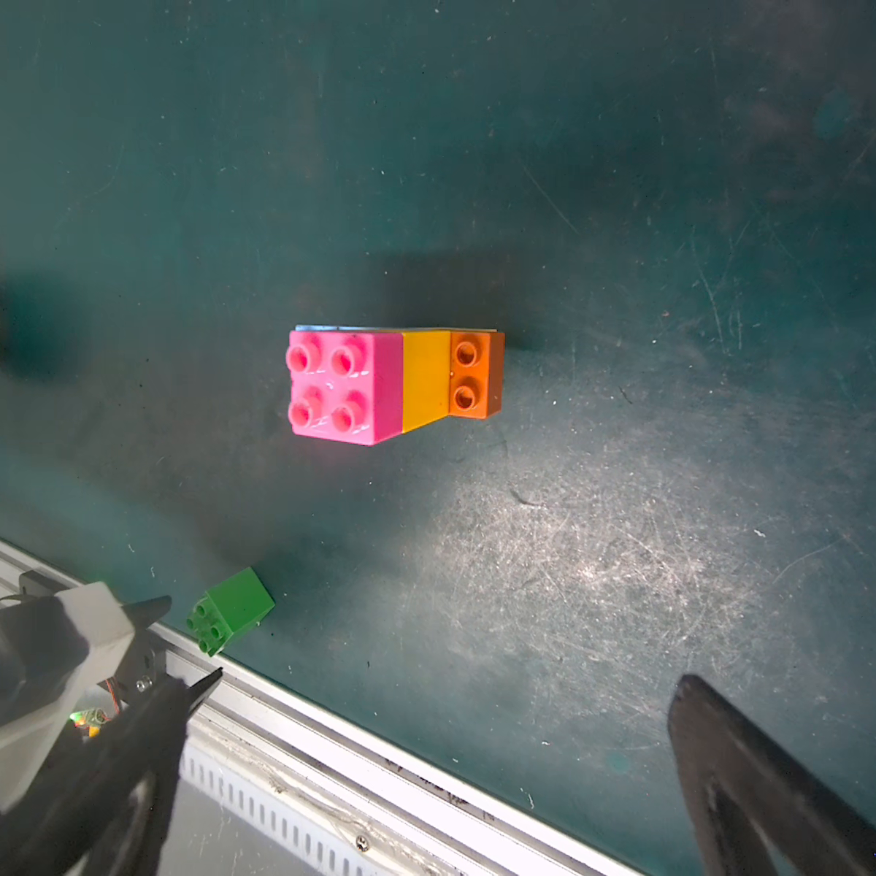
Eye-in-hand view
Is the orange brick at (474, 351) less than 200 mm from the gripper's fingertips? yes
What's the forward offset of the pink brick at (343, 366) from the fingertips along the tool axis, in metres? 0.083
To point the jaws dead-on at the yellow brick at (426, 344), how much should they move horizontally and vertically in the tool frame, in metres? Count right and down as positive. (0.003, -0.034)
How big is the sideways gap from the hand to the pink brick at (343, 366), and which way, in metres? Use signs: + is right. -0.024
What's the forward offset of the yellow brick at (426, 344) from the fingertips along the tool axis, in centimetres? 11.0
